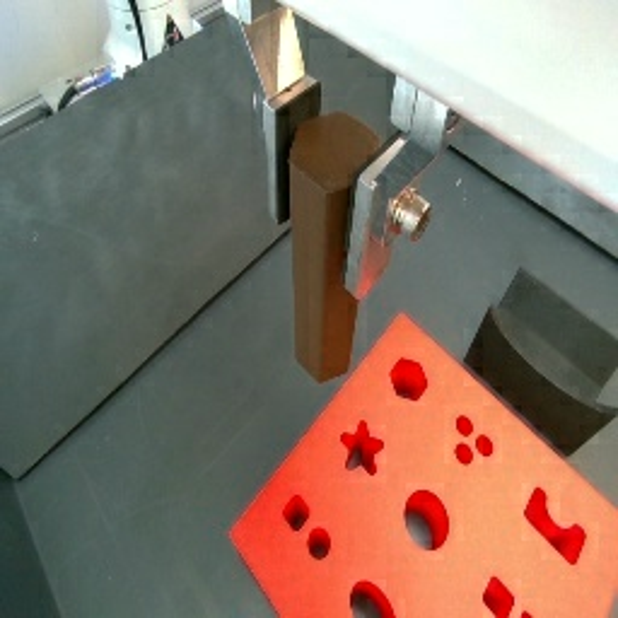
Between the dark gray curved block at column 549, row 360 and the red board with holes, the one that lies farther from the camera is the dark gray curved block.
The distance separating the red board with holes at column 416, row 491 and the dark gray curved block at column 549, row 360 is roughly 21.8 centimetres.
